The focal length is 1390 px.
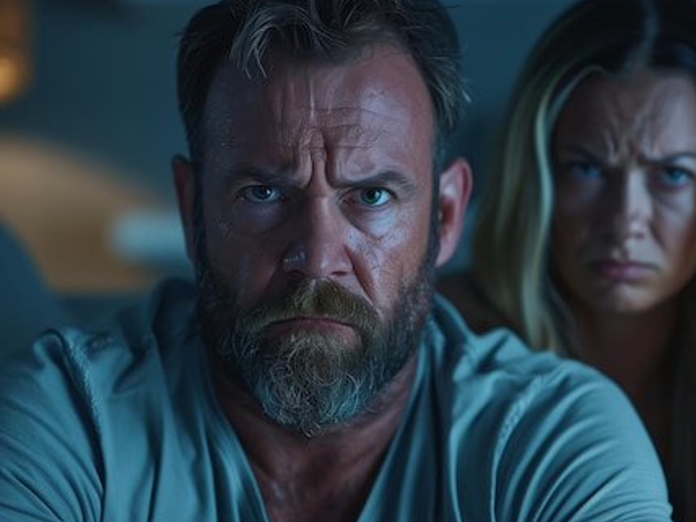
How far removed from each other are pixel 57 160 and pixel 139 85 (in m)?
0.26

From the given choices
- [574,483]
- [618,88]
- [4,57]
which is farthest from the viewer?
[4,57]

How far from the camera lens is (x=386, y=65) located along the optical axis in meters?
1.29

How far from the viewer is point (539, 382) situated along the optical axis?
4.41ft

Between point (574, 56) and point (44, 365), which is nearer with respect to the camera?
point (44, 365)

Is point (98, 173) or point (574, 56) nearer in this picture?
point (574, 56)

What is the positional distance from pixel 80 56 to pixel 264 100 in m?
2.01

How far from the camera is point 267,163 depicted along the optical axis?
1.26m

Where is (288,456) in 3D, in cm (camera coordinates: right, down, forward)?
(-6, 19, 137)

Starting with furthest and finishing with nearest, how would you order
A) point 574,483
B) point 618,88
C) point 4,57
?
point 4,57, point 618,88, point 574,483

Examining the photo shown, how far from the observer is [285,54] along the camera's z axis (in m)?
1.27

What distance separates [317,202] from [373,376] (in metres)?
0.17

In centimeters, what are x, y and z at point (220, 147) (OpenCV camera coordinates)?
(-12, -11, 130)

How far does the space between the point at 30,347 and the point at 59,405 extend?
9 cm

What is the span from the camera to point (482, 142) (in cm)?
306

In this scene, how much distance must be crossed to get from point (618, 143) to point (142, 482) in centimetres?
67

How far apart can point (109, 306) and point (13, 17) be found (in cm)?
107

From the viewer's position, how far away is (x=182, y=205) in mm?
1430

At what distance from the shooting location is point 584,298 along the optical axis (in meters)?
1.66

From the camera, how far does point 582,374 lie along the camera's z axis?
4.51ft

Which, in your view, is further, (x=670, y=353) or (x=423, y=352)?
(x=670, y=353)

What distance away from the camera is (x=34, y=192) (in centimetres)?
323

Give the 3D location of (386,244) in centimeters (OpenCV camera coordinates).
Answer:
(4, -1, 127)
